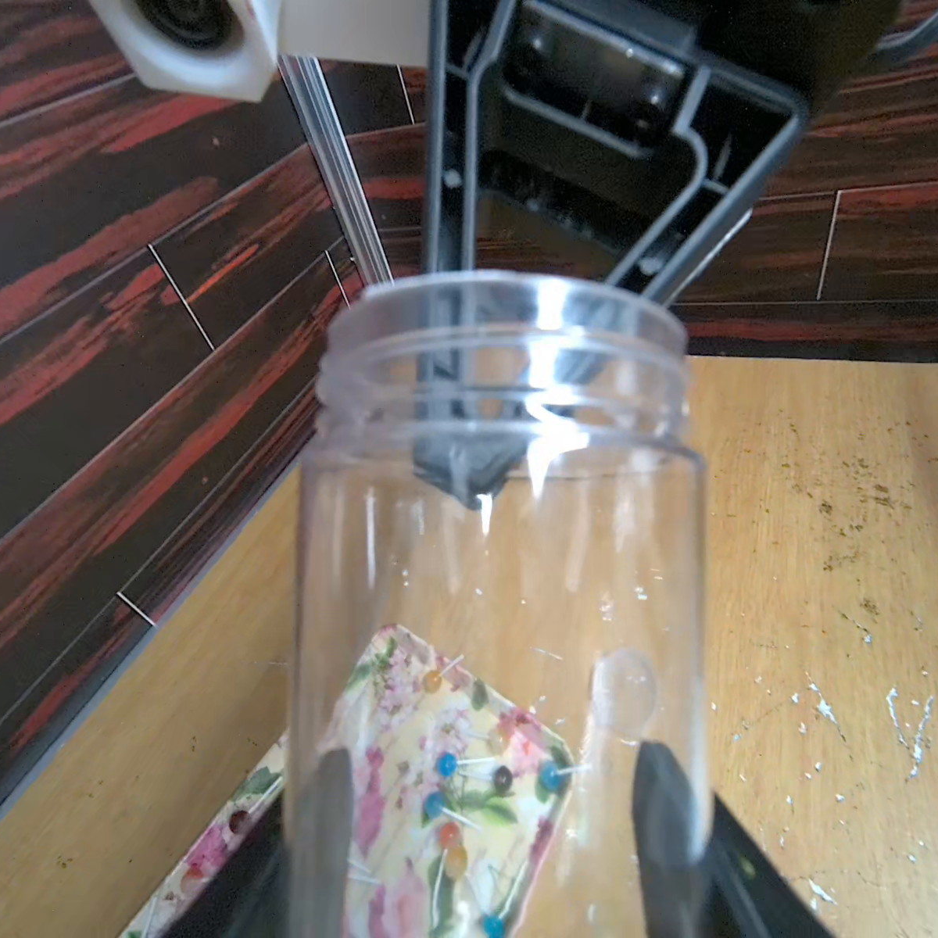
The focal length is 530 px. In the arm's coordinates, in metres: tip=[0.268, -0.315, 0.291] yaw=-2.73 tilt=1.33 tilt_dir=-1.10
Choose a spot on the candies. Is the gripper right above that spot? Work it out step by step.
Candies: pixel (446, 763)
Going straight down, the gripper lands at: (484, 772)
Error right in the image ~ 0.006 m (as if seen from straight overhead; perspective puts the point's pixel left of the landing spot)
Error up in the image ~ -0.014 m
Image right, in the arm's axes = (cos(yaw), sin(yaw)) = (cos(-2.73), sin(-2.73)) = (-0.916, -0.400)
Image up, in the arm's axes = (-sin(yaw), cos(yaw)) = (0.400, -0.916)
Move = error right * image right + error up * image up = 0.006 * (-0.916, -0.400) + (-0.014) * (0.400, -0.916) = (-0.011, 0.010) m
New position = tip + move = (0.268, -0.315) + (-0.011, 0.010) = (0.257, -0.305) m
Distance to move = sqrt((-0.011)**2 + 0.010**2) = 0.015 m
Lined up (within 0.02 m)? 0.015 < 0.02, so yes
